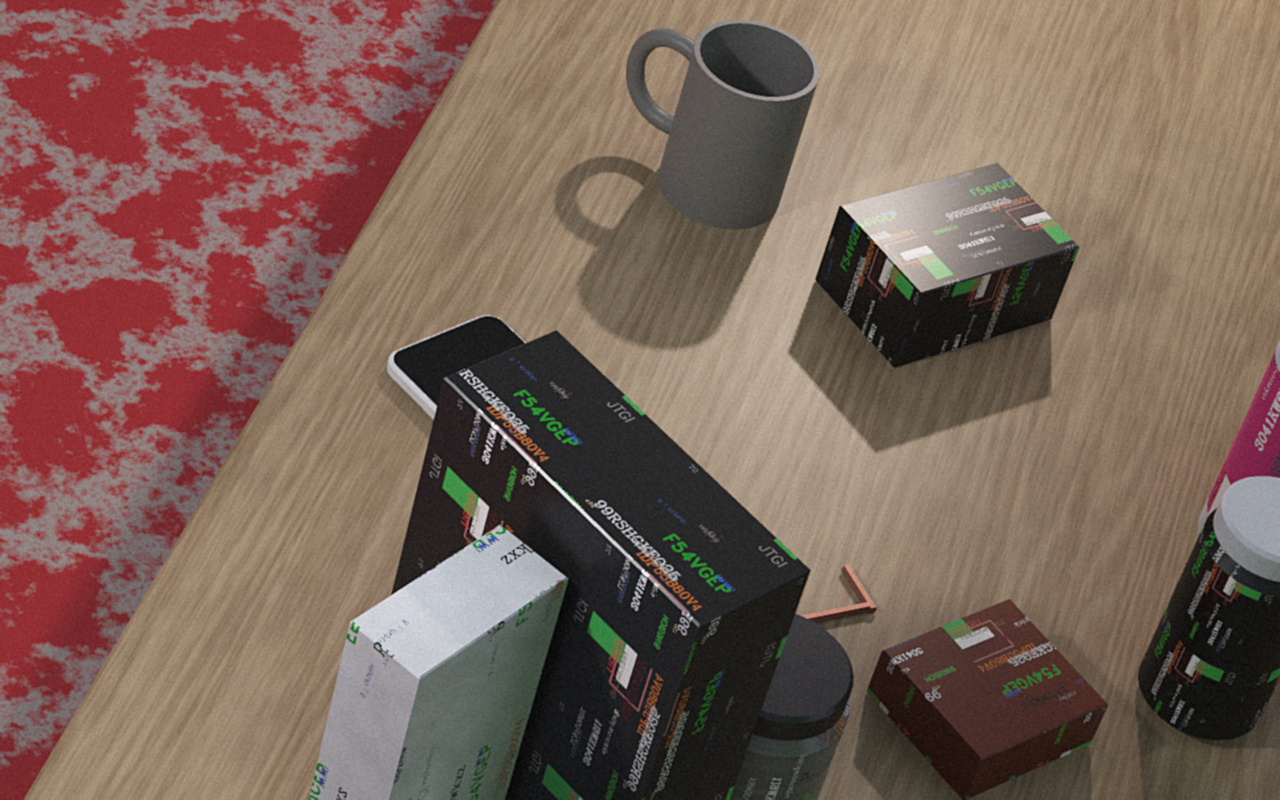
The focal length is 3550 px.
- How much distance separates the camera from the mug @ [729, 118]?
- about 1.81 metres
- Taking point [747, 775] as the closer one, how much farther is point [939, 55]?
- about 0.53 metres
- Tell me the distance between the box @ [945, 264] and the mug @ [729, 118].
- about 0.13 metres
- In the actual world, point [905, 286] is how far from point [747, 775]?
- about 0.38 metres
